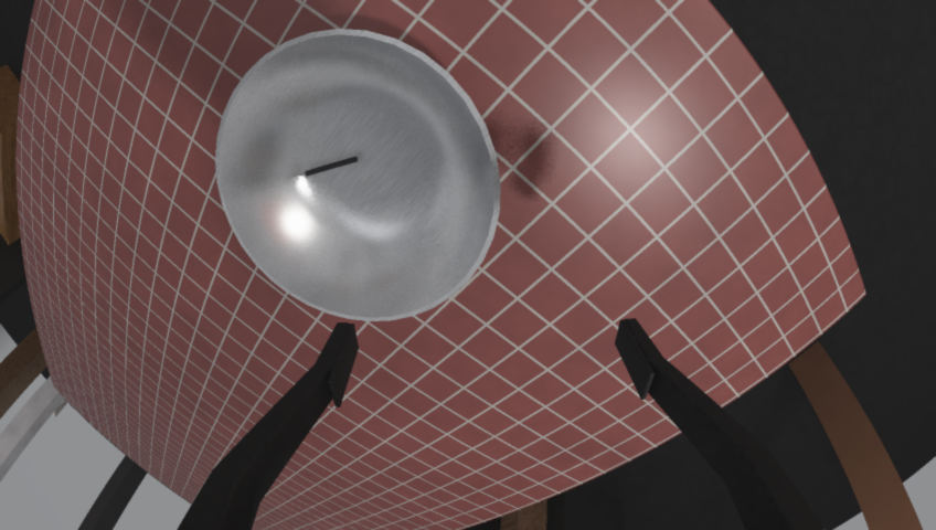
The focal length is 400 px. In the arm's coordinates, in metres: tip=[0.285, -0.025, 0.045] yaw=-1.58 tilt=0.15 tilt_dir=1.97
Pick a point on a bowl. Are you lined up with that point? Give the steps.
Bowl: at (372, 207)
Going straight down, the gripper lands at: (504, 212)
Gap right in the image ≈ -0.089 m
Gap up in the image ≈ 0.001 m
Image right, in the arm's axes = (cos(yaw), sin(yaw)) = (cos(-1.58), sin(-1.58)) = (-0.009, -1.000)
Image up, in the arm's axes = (-sin(yaw), cos(yaw)) = (1.000, -0.009)
Move = gap right · image right + gap up · image up = -0.089 · (-0.009, -1.000) + 0.001 · (1.000, -0.009) = (0.002, 0.089) m
New position = tip + move = (0.285, -0.025) + (0.002, 0.089) = (0.287, 0.064) m
Length of the move = √(0.002² + 0.089²) = 0.089 m
Lined up (within 0.02 m)? 0.089 ≥ 0.02, so no
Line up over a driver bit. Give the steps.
Driver bit: at (331, 166)
Going straight down, the gripper lands at: (504, 212)
Gap right in the image ≈ -0.113 m
Gap up in the image ≈ 0.032 m
Image right, in the arm's axes = (cos(yaw), sin(yaw)) = (cos(-1.58), sin(-1.58)) = (-0.009, -1.000)
Image up, in the arm's axes = (-sin(yaw), cos(yaw)) = (1.000, -0.009)
Move = gap right · image right + gap up · image up = -0.113 · (-0.009, -1.000) + 0.032 · (1.000, -0.009) = (0.033, 0.113) m
New position = tip + move = (0.285, -0.025) + (0.033, 0.113) = (0.318, 0.088) m
Length of the move = √(0.033² + 0.113²) = 0.118 m
Lined up already (within 0.02 m)? 0.118 ≥ 0.02, so no
